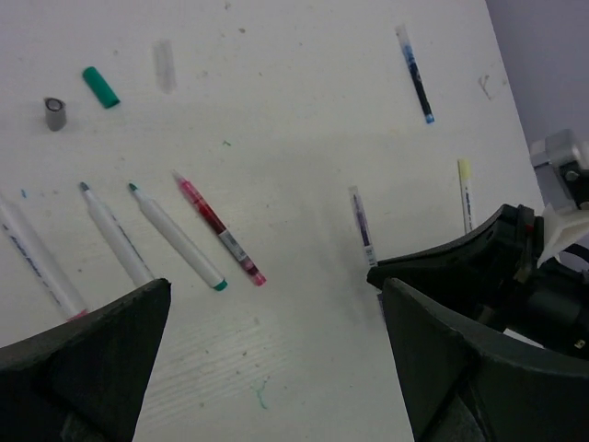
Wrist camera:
As a diptych made by cutting this image in two, which panel shows the green cap @ (107, 97), left or right?
left
After exchanging the two side halves of this picture, would the right half contain the green cap @ (107, 97)?
yes
